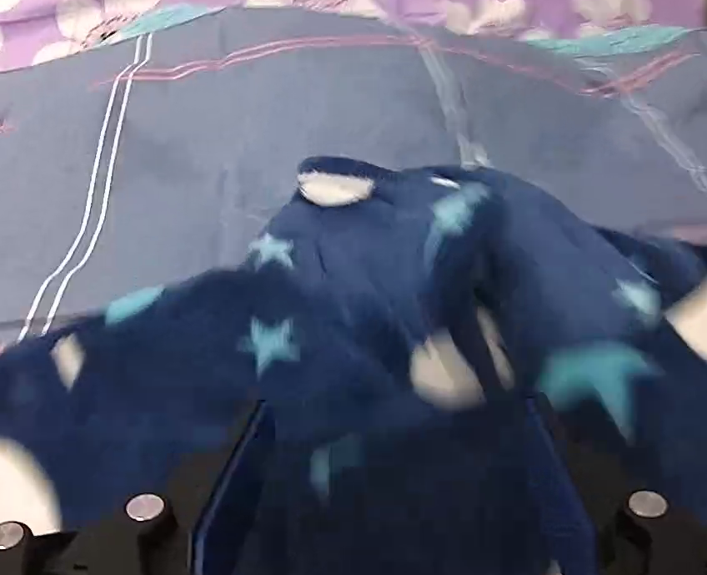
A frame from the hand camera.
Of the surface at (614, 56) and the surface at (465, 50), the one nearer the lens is the surface at (465, 50).
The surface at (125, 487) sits 6 inches from the camera.
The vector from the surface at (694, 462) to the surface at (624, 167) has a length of 17 inches.
